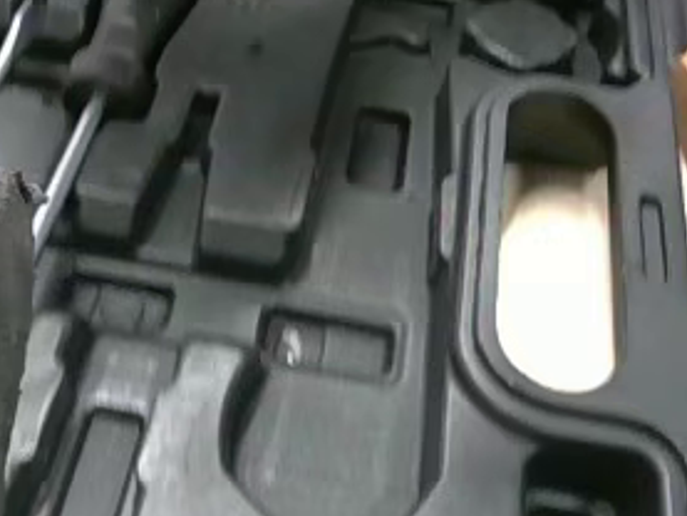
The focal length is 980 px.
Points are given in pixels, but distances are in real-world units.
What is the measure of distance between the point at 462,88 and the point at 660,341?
8.3 cm

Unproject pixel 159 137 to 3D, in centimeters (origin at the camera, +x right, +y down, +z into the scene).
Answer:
(-4.1, -2.7, 21.8)

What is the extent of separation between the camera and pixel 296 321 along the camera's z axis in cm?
21.1

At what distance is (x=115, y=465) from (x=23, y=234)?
0.10 metres

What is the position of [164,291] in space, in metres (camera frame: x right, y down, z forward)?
(-0.038, 0.007, 0.208)

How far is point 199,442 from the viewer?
0.18 metres

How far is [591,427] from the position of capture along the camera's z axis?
18.3 centimetres

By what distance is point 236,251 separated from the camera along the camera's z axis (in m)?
0.21

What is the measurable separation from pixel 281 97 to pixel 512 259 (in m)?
0.07

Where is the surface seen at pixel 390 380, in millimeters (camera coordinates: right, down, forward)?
(10, 25, 202)

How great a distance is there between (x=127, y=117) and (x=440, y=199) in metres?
0.07

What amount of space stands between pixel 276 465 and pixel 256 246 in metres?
0.05

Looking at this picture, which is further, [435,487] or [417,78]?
[417,78]

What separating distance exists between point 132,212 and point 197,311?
25mm

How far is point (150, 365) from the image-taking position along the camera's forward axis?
0.634 ft

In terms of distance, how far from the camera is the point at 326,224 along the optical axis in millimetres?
225

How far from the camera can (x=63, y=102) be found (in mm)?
227

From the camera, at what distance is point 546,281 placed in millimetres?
225

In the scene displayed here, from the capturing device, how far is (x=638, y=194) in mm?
222

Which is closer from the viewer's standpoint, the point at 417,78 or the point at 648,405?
the point at 648,405
